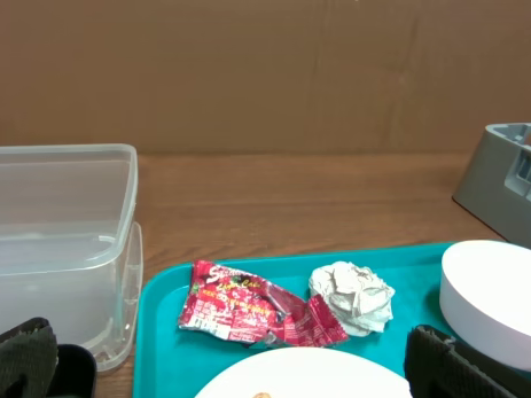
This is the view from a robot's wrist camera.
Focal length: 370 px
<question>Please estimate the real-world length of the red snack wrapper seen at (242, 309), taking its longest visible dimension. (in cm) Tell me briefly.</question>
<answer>It's about 12.6 cm long.</answer>
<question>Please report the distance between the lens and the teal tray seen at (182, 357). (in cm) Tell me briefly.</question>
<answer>Roughly 28.2 cm from the viewpoint.</answer>
